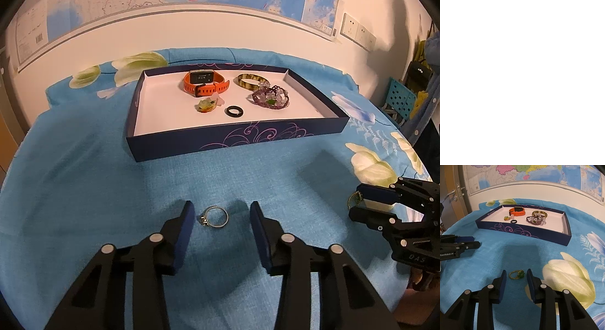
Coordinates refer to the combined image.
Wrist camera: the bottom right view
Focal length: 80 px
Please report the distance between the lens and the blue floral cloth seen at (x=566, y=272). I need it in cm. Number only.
11.9
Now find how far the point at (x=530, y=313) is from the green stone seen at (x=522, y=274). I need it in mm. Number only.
64
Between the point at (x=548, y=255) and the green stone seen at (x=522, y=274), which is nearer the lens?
green stone seen at (x=522, y=274)
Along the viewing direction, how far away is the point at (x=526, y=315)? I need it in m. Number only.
0.076
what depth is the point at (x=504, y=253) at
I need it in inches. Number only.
6.3
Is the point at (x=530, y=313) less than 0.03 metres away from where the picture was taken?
no
